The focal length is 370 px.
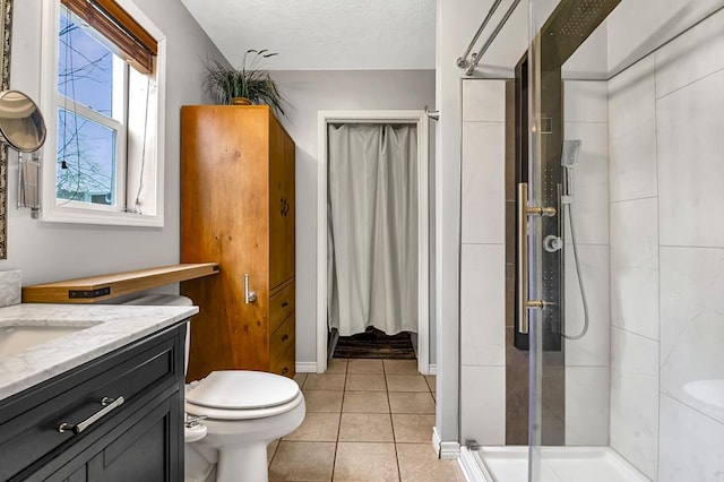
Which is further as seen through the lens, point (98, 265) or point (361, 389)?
point (361, 389)

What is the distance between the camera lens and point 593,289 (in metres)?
1.12

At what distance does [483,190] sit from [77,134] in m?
1.75

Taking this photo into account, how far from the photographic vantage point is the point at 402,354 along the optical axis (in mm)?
3297

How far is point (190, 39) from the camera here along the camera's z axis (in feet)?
7.11

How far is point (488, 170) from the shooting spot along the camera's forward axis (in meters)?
1.78

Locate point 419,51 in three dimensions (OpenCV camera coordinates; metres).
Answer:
(0.40, -1.32, 2.56)

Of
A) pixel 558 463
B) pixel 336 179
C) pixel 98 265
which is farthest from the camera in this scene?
pixel 336 179

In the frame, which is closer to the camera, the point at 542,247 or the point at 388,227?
the point at 542,247

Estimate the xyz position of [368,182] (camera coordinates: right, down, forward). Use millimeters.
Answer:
(54, -510, 3215)

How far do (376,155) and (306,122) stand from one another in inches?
27.3

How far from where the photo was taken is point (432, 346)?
112 inches

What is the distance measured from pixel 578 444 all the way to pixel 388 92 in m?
2.51

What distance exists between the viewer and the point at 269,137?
2.06 metres

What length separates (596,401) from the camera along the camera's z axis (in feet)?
3.65

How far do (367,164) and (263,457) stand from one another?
2.36m

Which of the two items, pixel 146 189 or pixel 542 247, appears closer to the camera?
pixel 542 247

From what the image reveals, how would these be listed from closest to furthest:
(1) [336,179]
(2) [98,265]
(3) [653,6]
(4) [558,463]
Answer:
(3) [653,6] < (4) [558,463] < (2) [98,265] < (1) [336,179]

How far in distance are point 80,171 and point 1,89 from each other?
46cm

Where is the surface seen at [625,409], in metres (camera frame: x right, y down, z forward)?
(0.77, 0.49, 1.07)

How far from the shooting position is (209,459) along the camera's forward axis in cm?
149

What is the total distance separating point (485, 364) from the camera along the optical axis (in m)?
1.77

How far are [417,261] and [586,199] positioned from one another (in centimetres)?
193
